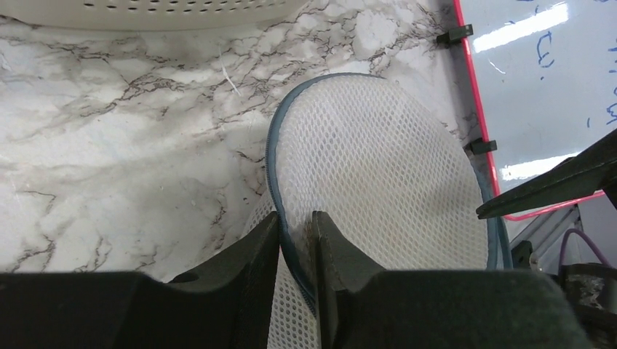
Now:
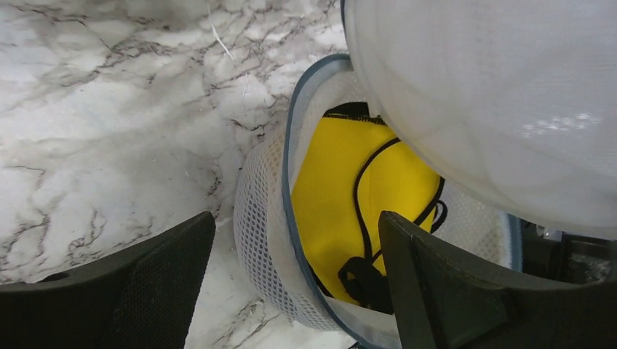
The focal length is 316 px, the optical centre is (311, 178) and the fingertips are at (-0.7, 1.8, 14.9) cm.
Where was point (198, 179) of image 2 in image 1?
[203, 208]
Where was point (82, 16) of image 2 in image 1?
[106, 54]
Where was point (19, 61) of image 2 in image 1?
[43, 92]
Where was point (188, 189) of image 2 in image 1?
[194, 218]
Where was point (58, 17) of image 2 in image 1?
[84, 55]
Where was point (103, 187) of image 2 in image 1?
[111, 214]
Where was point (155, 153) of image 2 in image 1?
[163, 182]
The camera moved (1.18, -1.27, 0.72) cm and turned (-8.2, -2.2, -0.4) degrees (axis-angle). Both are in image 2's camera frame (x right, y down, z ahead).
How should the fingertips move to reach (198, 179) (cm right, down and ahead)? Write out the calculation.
Same point in image 1: (203, 208)
Lens distortion: small
With the camera's turn undone = (203, 208) rotated by (8.2, 2.2, 0.4) degrees = (217, 162)
Parallax in x = 217 − 198 = 19 px
Pixels from centre = 217 − 311 = -94 px
Depth = (focal length × move right − pixels from centre × move ahead) ÷ parallax = (316 × 1.18 − (-94) × 0.72) ÷ 19 = (372.88 − (-67.68)) ÷ 19 = 440.56 ÷ 19 = 23.2 cm
Right of the camera = (x − centre x) × depth ÷ focal length = (198 − 311) × 23.2 ÷ 316 = -8.3 cm
Down from the camera = (y − centre y) × depth ÷ focal length = (179 − 178) × 23.2 ÷ 316 = 0.1 cm
Offset = (right, down, depth) − fingertips = (-8.3, 0.1, 23.2) − (-0.7, 1.8, 14.9) = (-7.6, -1.7, 8.3) cm
Would closing now pinch that exact spot? no
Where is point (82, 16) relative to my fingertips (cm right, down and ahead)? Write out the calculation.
Same point in image 1: (106, 54)
Lens distortion: small
With the camera's turn undone = (106, 54) rotated by (8.2, 2.2, 0.4) degrees = (110, 1)
Parallax in x = 110 − 82 = 28 px
Pixels from centre = 110 − 311 = -201 px
Depth = (focal length × move right − pixels from centre × move ahead) ÷ parallax = (316 × 1.18 − (-201) × 0.72) ÷ 28 = (372.88 − (-144.72)) ÷ 28 = 517.6 ÷ 28 = 18.5 cm
Right of the camera ≈ -13.6 cm
Down from the camera ≈ -9.6 cm
Offset = (right, down, depth) − fingertips = (-13.6, -9.6, 18.5) − (-0.7, 1.8, 14.9) = (-12.9, -11.4, 3.6) cm
Would closing now pinch that exact spot? no
